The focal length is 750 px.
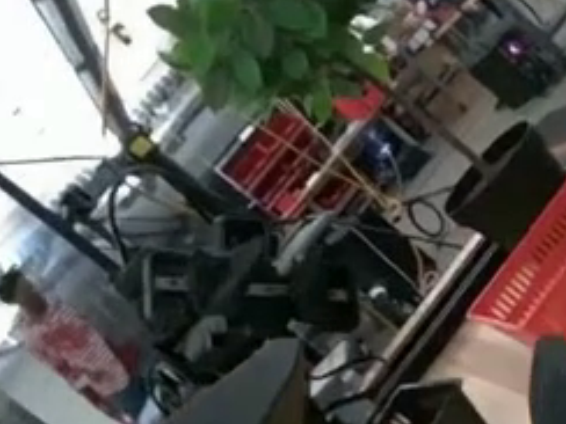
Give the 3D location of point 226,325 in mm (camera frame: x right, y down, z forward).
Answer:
(-45, 94, 621)

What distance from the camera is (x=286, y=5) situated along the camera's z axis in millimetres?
631

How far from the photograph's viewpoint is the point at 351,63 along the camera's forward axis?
2.195 feet

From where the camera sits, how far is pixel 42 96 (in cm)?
439.1

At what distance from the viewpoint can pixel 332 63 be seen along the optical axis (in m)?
0.66

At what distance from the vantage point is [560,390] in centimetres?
9.0

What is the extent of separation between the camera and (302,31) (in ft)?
2.08

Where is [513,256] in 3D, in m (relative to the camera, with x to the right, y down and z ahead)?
(0.195, 0.037, 0.619)

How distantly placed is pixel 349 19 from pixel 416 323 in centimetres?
37.1

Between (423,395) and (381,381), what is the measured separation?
0.744 feet

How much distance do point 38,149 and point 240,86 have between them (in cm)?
402.8

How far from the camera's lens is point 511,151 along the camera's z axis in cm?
68.5

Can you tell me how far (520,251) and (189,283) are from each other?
27.7cm

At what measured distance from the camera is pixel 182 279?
624 millimetres

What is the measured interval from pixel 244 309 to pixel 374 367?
0.996 ft

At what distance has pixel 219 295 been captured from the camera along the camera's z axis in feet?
1.98

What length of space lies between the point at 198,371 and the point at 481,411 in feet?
0.85

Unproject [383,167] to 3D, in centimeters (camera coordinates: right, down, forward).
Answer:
(68.5, -29.2, 501.7)
